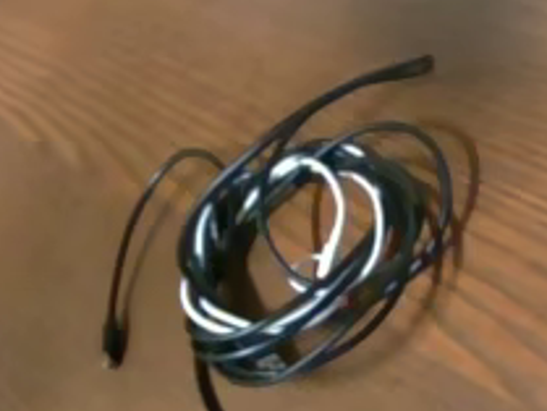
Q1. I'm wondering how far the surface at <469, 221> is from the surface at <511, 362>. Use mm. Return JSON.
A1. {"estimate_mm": 79}

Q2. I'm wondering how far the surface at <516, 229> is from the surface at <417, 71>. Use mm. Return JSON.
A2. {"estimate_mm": 124}

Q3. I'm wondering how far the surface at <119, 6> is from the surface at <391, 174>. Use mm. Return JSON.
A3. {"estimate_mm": 321}

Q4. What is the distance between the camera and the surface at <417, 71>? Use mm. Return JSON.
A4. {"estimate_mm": 470}

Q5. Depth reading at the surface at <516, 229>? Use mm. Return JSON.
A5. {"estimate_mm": 385}

